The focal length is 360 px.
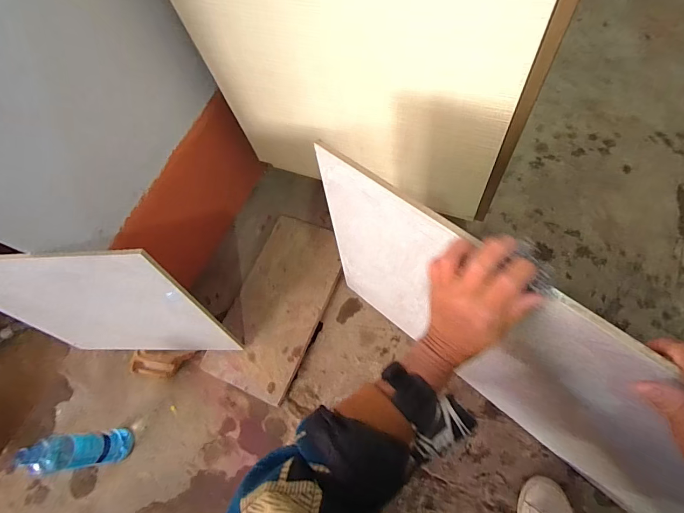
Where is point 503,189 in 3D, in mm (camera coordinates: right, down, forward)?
(387, -160, 861)

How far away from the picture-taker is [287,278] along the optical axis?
0.844 metres

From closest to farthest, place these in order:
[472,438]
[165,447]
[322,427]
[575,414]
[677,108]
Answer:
[322,427] < [575,414] < [472,438] < [165,447] < [677,108]

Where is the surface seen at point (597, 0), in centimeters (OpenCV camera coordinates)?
(74.5, -74.8, 103.9)

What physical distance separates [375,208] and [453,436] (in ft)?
0.851

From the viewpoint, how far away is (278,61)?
56.8 centimetres

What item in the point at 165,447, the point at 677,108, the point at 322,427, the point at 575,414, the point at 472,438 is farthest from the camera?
the point at 677,108

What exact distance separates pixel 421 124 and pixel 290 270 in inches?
17.88

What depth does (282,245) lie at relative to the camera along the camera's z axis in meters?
0.878

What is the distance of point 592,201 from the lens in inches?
32.18

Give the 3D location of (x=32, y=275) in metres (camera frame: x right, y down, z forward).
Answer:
(-0.618, 0.038, 0.730)

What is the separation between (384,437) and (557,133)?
901 mm

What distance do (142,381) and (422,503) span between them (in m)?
0.648

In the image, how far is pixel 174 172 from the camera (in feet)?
2.387

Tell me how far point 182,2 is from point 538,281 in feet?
1.956

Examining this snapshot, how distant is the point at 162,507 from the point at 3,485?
1.295ft

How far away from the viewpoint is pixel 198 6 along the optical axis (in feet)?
1.710

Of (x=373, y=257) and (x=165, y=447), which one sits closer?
(x=373, y=257)

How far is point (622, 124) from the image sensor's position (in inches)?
34.91

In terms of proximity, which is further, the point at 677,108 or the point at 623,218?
the point at 677,108

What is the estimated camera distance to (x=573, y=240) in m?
0.786

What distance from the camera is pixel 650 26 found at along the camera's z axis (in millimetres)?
993

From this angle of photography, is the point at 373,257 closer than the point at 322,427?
No
